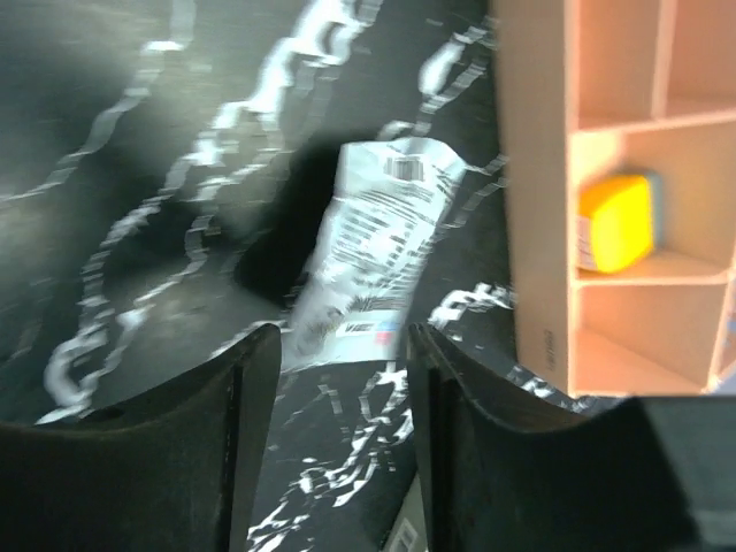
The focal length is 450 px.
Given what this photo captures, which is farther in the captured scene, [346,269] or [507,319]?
[507,319]

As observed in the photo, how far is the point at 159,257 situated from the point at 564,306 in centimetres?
20.2

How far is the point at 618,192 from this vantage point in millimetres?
224

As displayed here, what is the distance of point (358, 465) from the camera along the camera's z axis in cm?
26.5

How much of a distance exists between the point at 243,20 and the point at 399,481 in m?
0.265

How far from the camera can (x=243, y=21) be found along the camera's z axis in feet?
0.516

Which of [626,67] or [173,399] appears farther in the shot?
[626,67]

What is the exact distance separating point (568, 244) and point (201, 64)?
181 mm

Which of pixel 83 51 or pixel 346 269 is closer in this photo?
pixel 83 51

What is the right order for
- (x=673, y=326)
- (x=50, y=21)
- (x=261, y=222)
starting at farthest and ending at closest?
(x=673, y=326) → (x=261, y=222) → (x=50, y=21)

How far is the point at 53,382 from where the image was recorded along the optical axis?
6.59 inches

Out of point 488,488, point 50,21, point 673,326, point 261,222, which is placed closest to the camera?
point 488,488

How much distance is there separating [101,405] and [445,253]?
17.3 centimetres

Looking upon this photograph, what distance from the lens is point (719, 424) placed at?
33 millimetres

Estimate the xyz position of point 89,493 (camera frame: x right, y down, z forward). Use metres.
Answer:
(-0.030, 0.023, 0.047)

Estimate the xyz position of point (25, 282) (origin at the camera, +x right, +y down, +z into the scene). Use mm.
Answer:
(-117, 1, 152)

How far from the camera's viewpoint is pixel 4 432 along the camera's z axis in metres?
0.037

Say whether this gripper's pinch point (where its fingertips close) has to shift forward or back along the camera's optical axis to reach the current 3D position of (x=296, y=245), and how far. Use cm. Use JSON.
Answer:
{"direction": "forward", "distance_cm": 4.8}

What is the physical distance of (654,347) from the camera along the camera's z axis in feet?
0.912

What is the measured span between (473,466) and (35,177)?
0.513ft

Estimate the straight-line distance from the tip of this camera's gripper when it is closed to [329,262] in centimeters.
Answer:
4.4

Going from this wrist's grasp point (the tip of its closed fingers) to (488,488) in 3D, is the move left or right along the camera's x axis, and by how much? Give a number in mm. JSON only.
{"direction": "right", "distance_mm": 25}

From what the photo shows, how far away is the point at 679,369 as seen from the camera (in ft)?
0.884

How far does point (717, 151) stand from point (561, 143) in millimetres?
72

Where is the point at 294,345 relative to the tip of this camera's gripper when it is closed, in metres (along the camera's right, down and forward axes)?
(-0.026, 0.013, 0.057)

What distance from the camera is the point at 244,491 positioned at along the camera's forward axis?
3.89 inches

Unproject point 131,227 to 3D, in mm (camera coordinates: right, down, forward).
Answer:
(-86, -19, 162)
